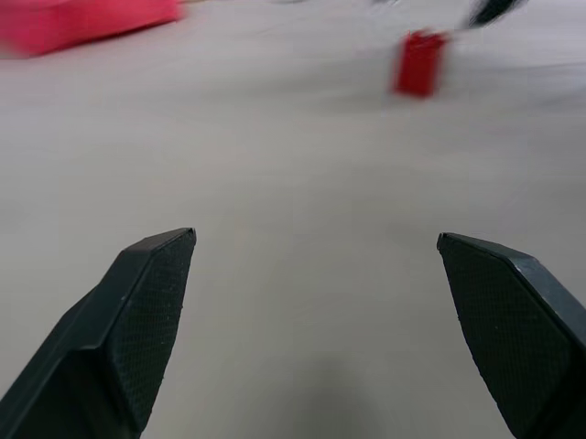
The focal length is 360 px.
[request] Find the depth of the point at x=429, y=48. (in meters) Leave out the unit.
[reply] 0.27
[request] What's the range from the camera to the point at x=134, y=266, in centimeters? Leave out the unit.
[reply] 7
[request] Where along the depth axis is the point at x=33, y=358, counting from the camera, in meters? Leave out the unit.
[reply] 0.06
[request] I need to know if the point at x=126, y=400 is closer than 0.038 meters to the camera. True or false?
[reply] False
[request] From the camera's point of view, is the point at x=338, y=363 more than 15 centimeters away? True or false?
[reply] False
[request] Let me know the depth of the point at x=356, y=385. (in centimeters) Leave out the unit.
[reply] 10
